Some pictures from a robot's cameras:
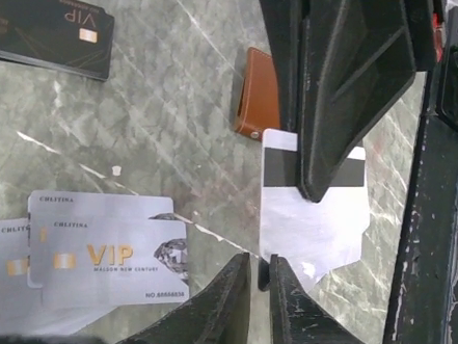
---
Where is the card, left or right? left
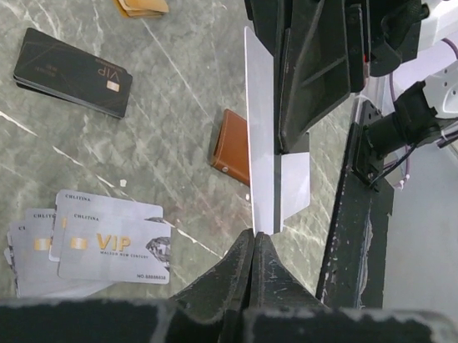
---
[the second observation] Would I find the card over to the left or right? left
